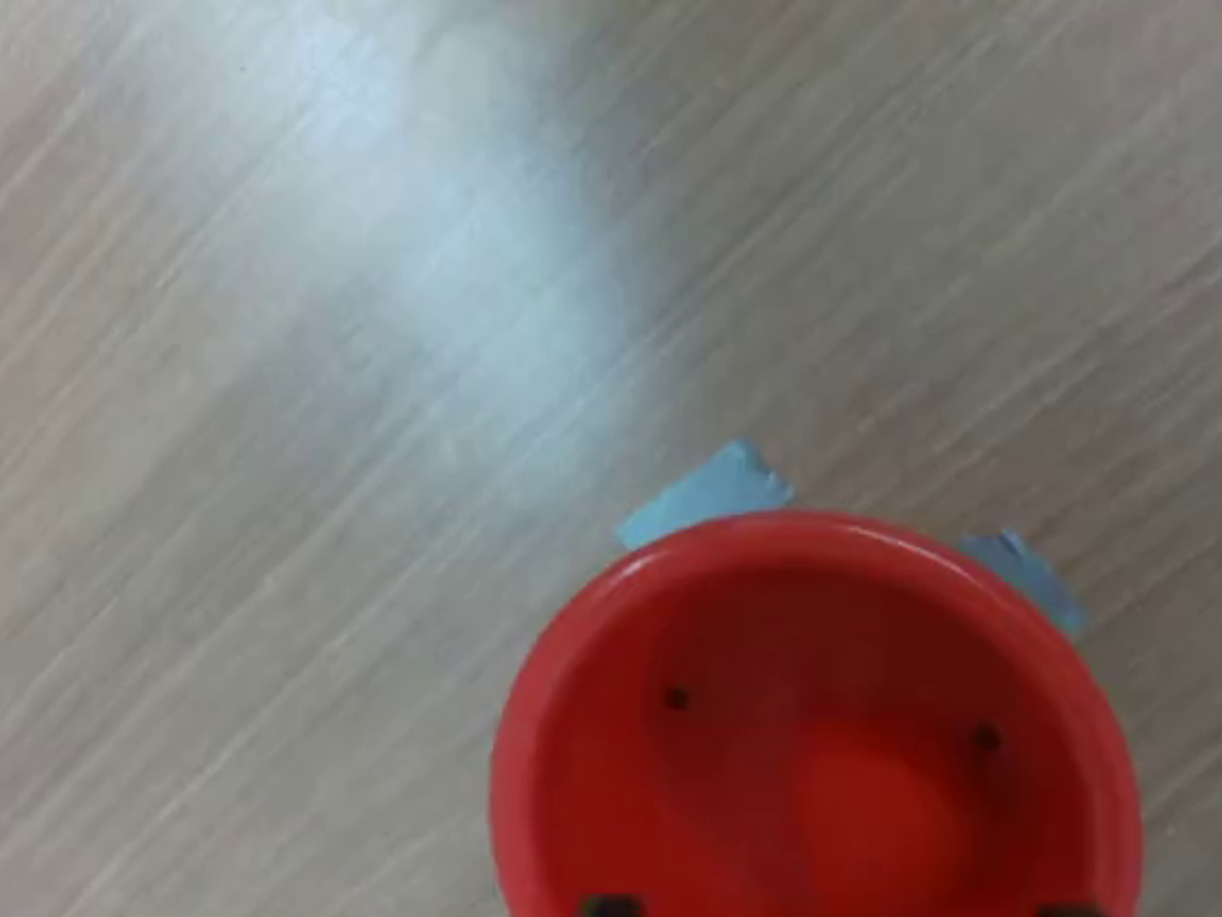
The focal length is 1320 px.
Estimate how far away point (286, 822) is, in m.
0.304
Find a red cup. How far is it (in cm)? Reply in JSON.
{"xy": [809, 751], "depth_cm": 26.5}
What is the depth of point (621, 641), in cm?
21.7
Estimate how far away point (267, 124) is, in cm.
28.5
